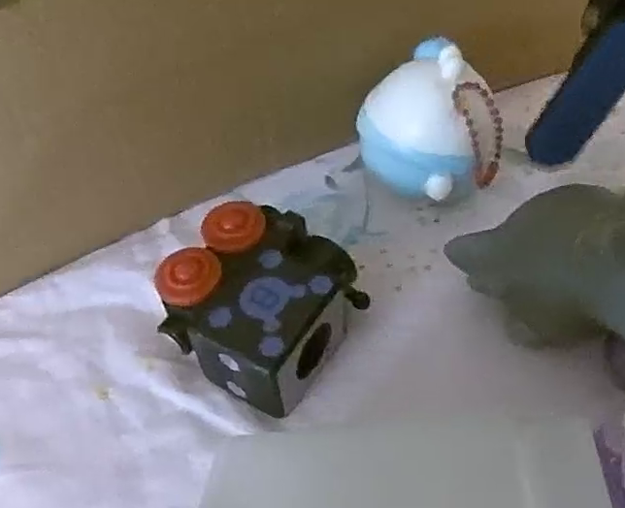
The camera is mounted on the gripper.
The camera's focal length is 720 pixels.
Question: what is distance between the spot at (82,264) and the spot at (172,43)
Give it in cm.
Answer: Around 8.7 cm.

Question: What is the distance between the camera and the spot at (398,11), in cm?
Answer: Around 23.2 cm.

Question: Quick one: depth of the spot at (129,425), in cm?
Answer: Around 20.4 cm.

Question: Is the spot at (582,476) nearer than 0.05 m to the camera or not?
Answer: No.

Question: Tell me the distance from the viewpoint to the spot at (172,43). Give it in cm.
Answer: Around 20.7 cm.

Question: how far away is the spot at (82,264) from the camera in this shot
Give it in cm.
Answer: Around 24.8 cm.

